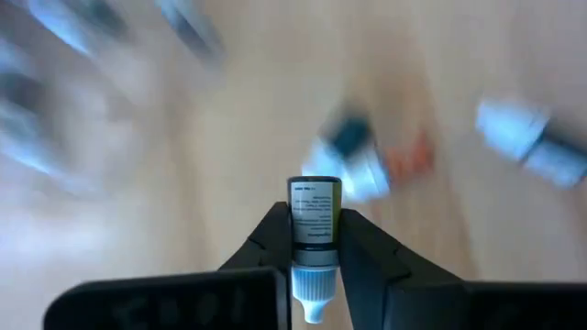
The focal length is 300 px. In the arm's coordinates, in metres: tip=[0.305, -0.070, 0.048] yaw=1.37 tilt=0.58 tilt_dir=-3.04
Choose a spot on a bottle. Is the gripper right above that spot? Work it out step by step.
Bottle: pixel (315, 220)
Where the gripper would land: (334, 221)
Gap right in the picture ≈ 0.000 m
Gap up in the picture ≈ -0.001 m
Picture right, in the arm's axes = (cos(yaw), sin(yaw)) = (cos(1.37), sin(1.37)) = (0.199, 0.980)
Picture up, in the arm's axes = (-sin(yaw), cos(yaw)) = (-0.980, 0.199)
Move = gap right × picture right + gap up × picture up = 0.000 × (0.199, 0.980) + (-0.001) × (-0.980, 0.199) = (0.001, 0.000) m
Goal = tip + move = (0.305, -0.070) + (0.001, 0.000) = (0.306, -0.070) m
Distance to move = √(0.001² + 0.000²) = 0.001 m
Lined up (within 0.02 m)? 0.001 < 0.02, so yes
